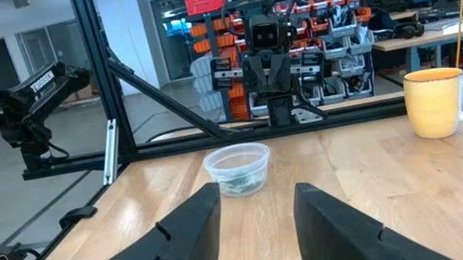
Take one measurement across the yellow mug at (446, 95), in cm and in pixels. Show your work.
True size ≈ 10.7 cm
Edge pixels: (443, 68), (452, 134)
Apparent size = √((452 − 443)² + (134 − 68)²) = 67 px
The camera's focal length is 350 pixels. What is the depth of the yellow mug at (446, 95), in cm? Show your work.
Distance from the camera = focal length × true size / apparent size = 350 × 10.7 / 67 = 55.9 cm
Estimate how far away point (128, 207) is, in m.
0.582
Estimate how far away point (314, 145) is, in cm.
66.1
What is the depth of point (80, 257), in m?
0.466
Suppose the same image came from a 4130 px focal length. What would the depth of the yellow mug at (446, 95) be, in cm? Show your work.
Distance from the camera = focal length × true size / apparent size = 4130 × 10.7 / 67 = 659.6 cm
